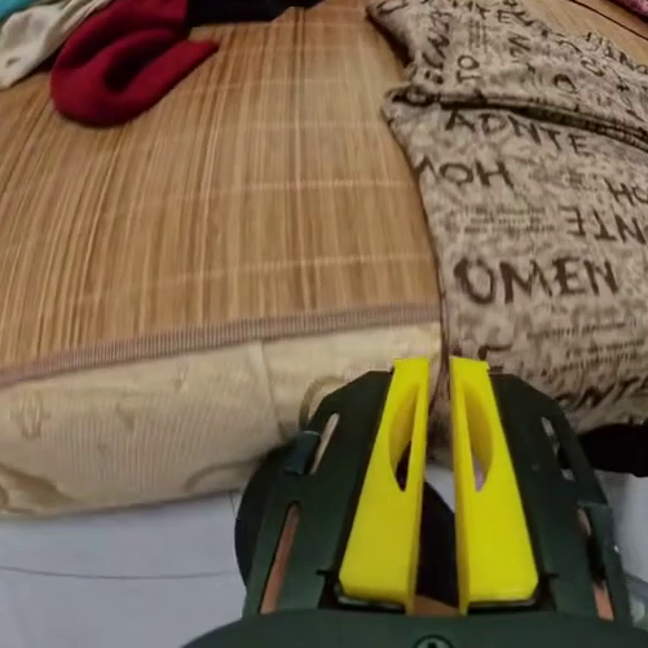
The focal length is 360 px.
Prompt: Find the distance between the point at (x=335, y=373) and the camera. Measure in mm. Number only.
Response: 320

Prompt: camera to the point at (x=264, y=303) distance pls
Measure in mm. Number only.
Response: 343

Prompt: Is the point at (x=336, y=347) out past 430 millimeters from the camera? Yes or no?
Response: no

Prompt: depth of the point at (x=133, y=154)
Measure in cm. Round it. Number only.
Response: 42

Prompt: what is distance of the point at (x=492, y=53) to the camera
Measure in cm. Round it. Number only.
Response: 50

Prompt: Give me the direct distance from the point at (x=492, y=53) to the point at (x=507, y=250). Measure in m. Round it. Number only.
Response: 0.43

